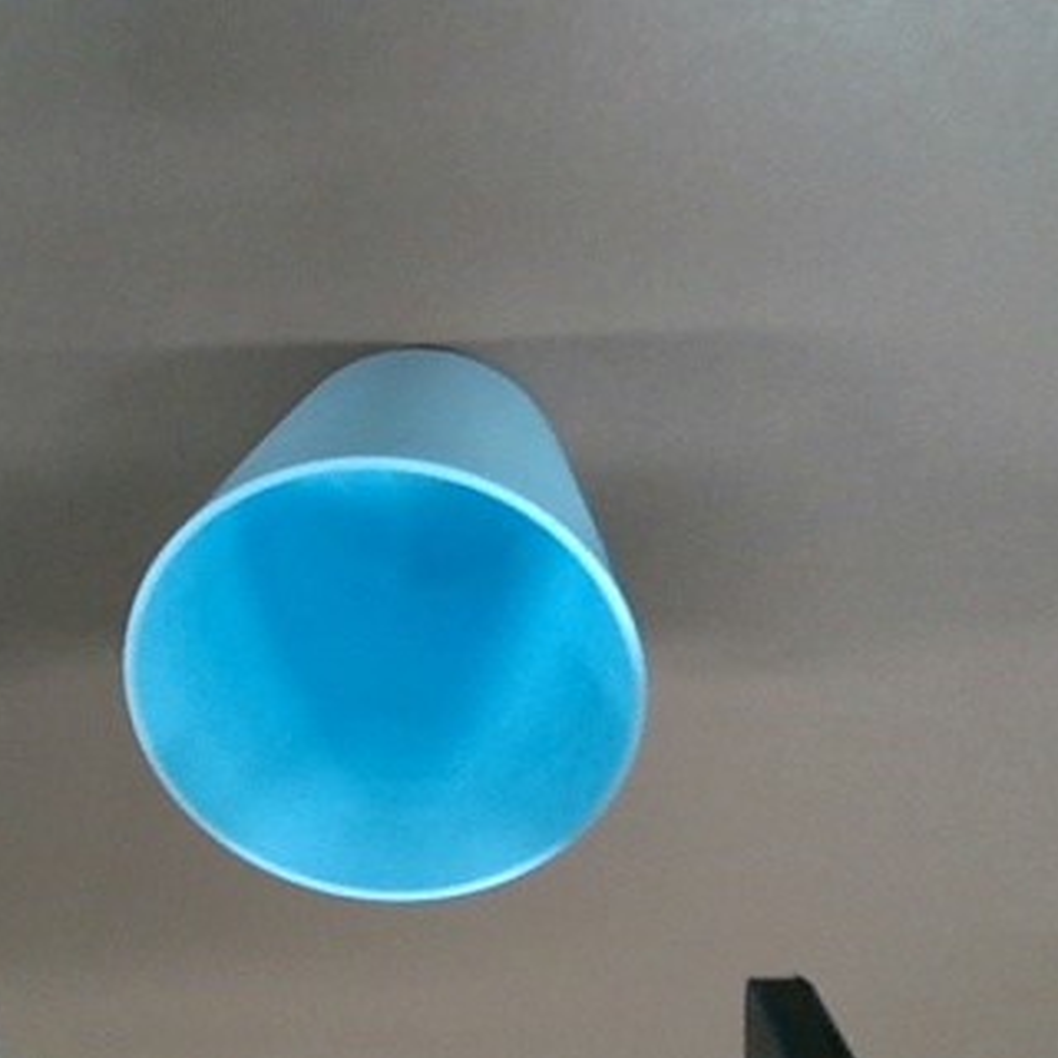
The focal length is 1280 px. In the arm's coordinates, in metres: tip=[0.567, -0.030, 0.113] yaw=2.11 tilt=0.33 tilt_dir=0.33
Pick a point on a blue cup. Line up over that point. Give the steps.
Blue cup: pixel (388, 672)
Where the gripper would land: (437, 581)
Gap right in the image ≈ -0.009 m
Gap up in the image ≈ -0.009 m
Image right, in the arm's axes = (cos(yaw), sin(yaw)) = (cos(2.11), sin(2.11)) = (-0.513, 0.858)
Image up, in the arm's axes = (-sin(yaw), cos(yaw)) = (-0.858, -0.513)
Move = gap right × image right + gap up × image up = -0.009 × (-0.513, 0.858) + (-0.009) × (-0.858, -0.513) = (0.012, -0.003) m
Target = tip + move = (0.567, -0.030) + (0.012, -0.003) = (0.579, -0.033) m
Length of the move = √(0.012² + (-0.003)²) = 0.012 m
Lined up before moving (within 0.02 m)? 0.012 < 0.02, so yes
